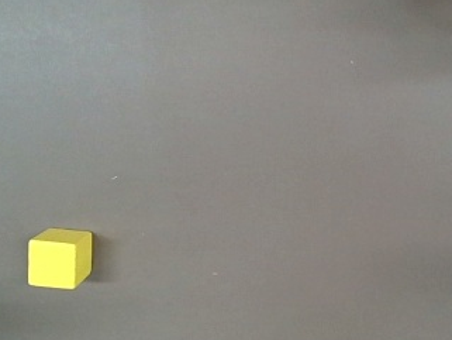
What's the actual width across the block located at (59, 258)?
2.6 in
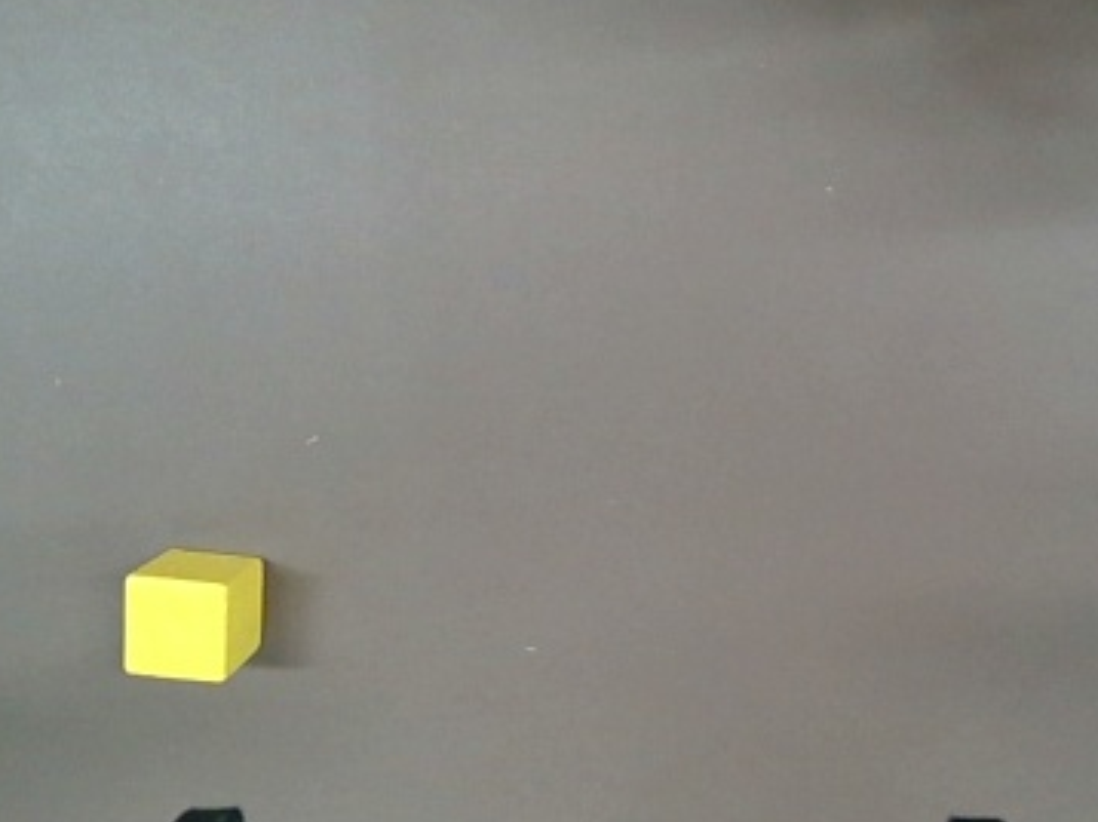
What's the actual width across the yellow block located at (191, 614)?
2.7 in
